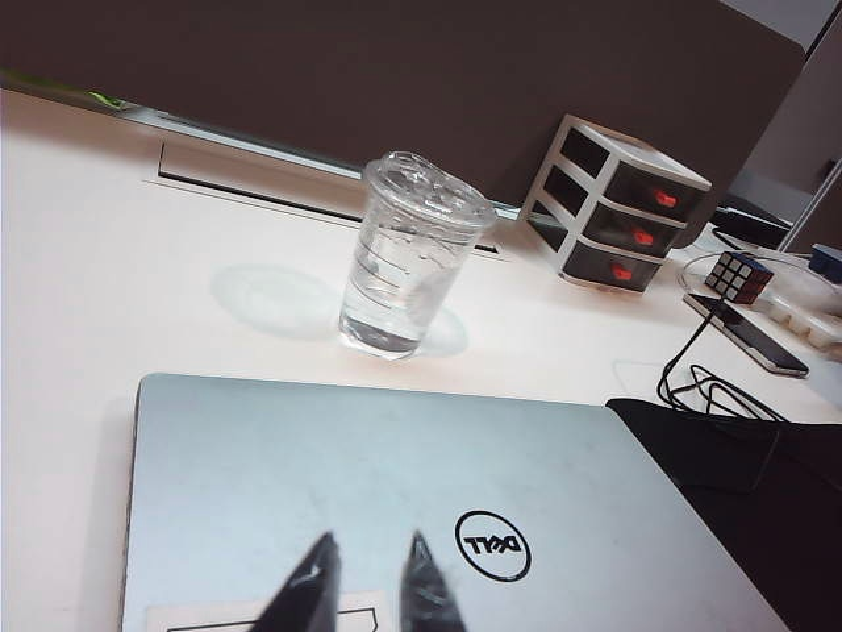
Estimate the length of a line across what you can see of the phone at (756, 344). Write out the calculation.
Physical size ≈ 16.4 cm
Endpoints: (692, 294), (797, 376)
Size in the image = √((797 − 692)² + (376 − 294)²) = 133 px
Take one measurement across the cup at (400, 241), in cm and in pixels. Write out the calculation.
Physical size ≈ 13.7 cm
Endpoints: (344, 336), (443, 171)
Size in the image = √((443 − 344)² + (336 − 171)²) = 192 px
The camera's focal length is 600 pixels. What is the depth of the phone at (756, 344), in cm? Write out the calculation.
Distance from the camera = focal length × physical size ÷ size in the image = 600 × 16.4 ÷ 133 = 74.0 cm
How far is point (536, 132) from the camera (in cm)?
76.3
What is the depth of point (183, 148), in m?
0.619
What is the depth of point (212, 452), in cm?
27.4
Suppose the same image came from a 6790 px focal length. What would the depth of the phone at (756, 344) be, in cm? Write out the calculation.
Distance from the camera = focal length × physical size ÷ size in the image = 6790 × 16.4 ÷ 133 = 837.3 cm
